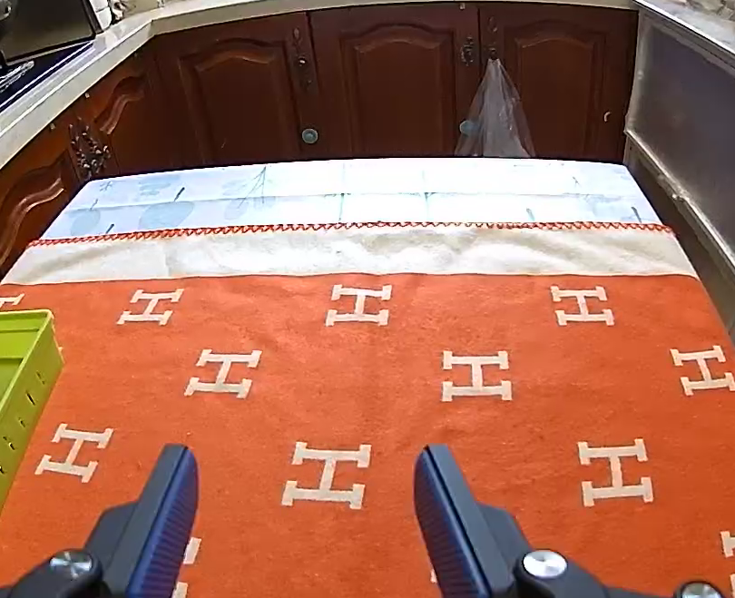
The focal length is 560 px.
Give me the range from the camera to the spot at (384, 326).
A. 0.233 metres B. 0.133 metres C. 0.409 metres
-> C
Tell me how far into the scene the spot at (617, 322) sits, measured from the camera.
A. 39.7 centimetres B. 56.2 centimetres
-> A
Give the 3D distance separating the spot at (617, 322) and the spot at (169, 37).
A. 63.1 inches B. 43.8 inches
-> B
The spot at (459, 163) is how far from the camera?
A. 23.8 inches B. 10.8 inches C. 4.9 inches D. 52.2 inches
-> A
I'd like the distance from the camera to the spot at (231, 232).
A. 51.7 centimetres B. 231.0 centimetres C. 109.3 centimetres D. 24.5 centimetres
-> A
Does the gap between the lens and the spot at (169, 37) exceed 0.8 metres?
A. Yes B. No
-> A
